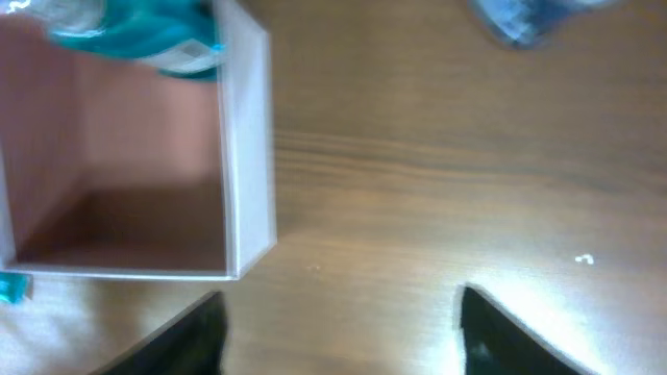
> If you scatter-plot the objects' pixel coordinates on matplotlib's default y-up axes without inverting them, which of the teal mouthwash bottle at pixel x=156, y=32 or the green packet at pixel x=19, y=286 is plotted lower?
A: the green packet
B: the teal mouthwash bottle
B
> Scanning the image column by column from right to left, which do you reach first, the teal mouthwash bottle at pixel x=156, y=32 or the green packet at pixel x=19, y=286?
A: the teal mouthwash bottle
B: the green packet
A
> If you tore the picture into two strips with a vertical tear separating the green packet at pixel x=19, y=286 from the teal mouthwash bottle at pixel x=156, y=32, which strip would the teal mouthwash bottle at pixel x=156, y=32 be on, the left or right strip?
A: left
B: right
B
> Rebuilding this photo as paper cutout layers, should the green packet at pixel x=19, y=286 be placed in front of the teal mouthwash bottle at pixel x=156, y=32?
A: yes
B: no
B
